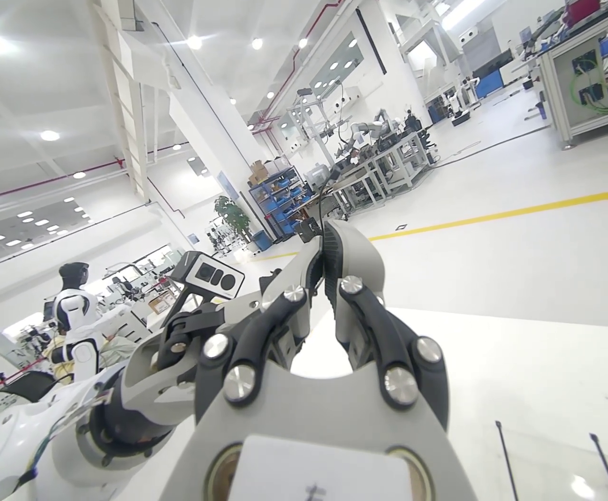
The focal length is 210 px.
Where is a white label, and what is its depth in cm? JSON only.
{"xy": [322, 468], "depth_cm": 4.2}
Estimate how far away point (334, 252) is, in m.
0.11
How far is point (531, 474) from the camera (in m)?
0.21
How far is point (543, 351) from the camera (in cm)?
29.8
